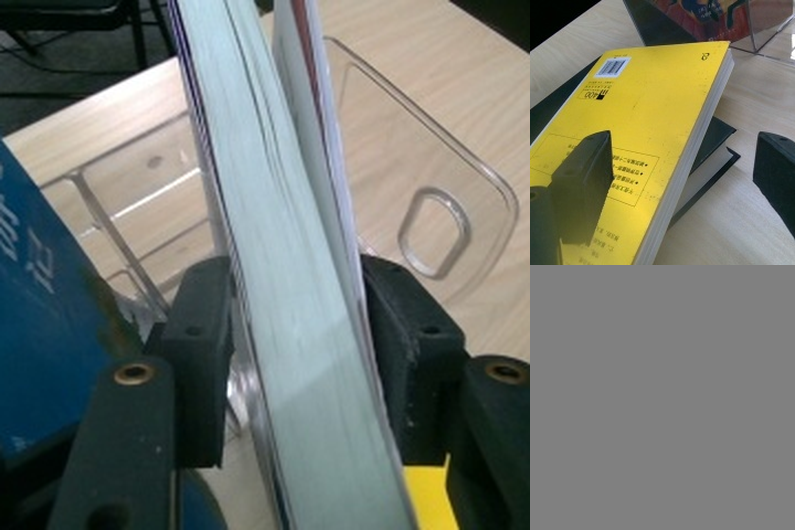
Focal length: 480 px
Prompt: how about point (x=21, y=111), is it farther than 80 centimetres from the camera
Reply YES or NO.
Response: YES

Prompt: depth from camera for point (x=339, y=80)
Measure in centimeters. Just the number.
Response: 28.9

Prompt: What's the depth of point (x=51, y=301) in this frame? Measure in centimeters. Just the number.
Response: 19.6

Prompt: Which has the larger depth value, point (x=62, y=87) or point (x=343, y=105)?
Response: point (x=62, y=87)

Prompt: What's the range from the camera to point (x=371, y=62)? Measure in centimeters. Just the number.
Response: 47.5

